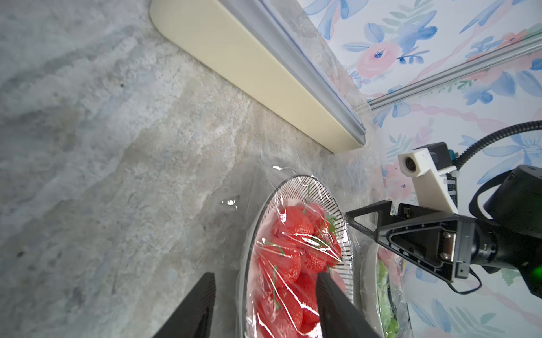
* **the cream wrap box at column 249, row 64 target offset from fingertips (centimeters; count left and up and forward as positive):** [2, 9, 14]
